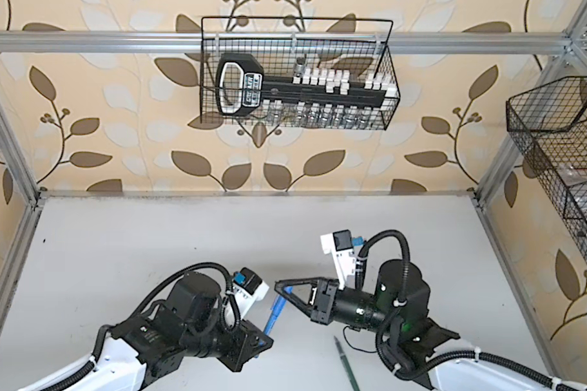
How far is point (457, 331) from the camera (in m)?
0.639
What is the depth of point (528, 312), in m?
1.054
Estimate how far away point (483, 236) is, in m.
1.137
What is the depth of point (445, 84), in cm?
101.9
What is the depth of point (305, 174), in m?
1.219
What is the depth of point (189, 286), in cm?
61.8
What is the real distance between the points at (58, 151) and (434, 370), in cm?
96.6
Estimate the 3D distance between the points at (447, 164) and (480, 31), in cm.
34.4
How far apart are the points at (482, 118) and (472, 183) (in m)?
0.213
